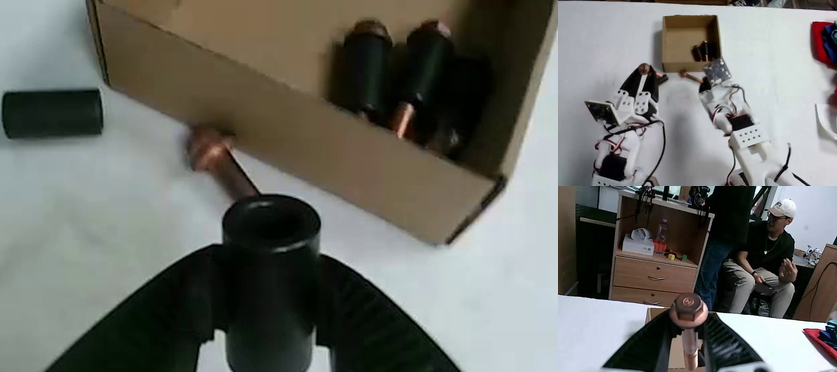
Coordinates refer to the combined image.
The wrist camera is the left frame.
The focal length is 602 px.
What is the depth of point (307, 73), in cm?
26.7
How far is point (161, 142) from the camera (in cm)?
24.3
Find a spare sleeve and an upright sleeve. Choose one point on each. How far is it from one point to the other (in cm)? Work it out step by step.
Spare sleeve: at (51, 114), depth ≈ 22.6 cm
Upright sleeve: at (271, 330), depth ≈ 12.9 cm
Difference across the image ≈ 10.3 cm
Depth difference = 22.6 - 12.9 = 9.7 cm
Distance = √(difference across the image² + depth difference²) = √(10.3² + 9.7²) = 14.1 cm
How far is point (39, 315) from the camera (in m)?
0.204
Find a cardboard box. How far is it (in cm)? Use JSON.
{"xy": [251, 87], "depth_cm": 21.0}
